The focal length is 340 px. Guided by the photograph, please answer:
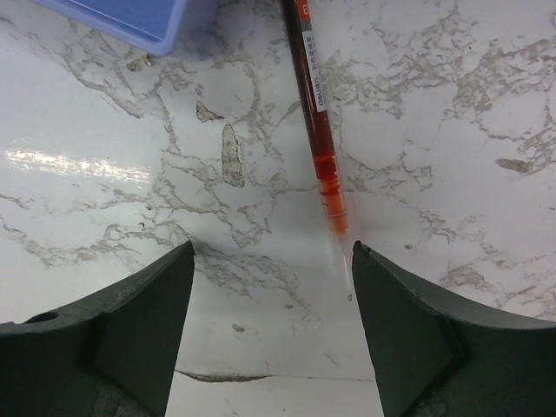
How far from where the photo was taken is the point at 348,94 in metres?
0.143

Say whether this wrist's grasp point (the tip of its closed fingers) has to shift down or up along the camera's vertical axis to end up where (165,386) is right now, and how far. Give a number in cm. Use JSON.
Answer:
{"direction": "down", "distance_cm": 3.9}

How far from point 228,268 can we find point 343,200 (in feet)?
0.205

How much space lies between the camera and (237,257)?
160mm

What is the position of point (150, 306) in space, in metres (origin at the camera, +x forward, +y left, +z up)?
(0.101, 0.038, -0.029)

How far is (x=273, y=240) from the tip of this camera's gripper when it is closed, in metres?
0.012

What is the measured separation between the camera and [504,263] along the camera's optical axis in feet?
0.595

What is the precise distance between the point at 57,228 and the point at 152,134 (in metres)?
0.059

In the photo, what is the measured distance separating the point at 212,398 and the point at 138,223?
4.16 inches

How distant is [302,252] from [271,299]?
29 mm

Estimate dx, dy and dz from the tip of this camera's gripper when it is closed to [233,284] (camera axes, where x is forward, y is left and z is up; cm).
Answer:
(1.5, 1.9, -1.5)

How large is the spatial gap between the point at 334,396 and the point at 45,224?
17.4 centimetres

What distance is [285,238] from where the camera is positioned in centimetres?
16.0

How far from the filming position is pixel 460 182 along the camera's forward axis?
0.163 m

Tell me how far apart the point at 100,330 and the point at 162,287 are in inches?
1.56

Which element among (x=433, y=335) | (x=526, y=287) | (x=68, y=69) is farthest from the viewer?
(x=526, y=287)

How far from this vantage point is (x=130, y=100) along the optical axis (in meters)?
0.133

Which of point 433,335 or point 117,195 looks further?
point 117,195

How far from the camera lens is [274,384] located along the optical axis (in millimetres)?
186

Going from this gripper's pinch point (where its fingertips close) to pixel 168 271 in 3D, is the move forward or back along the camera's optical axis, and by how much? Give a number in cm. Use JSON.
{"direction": "back", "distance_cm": 3.1}

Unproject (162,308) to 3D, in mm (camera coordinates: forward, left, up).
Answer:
(113, 38, -33)

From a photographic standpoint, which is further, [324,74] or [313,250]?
[313,250]

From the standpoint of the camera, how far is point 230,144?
5.64 inches

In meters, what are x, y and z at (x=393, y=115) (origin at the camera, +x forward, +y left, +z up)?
(0.148, -0.052, 0.041)

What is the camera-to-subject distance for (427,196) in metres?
0.163

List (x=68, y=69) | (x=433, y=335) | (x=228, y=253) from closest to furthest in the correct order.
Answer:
1. (x=433, y=335)
2. (x=68, y=69)
3. (x=228, y=253)

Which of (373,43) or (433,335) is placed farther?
(373,43)
